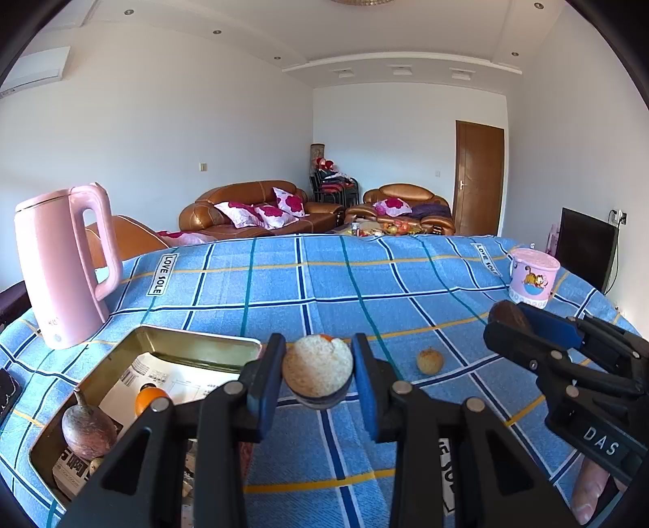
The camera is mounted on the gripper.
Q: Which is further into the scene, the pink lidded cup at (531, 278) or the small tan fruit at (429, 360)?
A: pink lidded cup
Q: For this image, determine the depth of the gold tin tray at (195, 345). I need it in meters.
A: 0.20
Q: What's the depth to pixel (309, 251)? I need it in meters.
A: 0.42
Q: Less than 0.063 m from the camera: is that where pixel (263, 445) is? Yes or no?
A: no
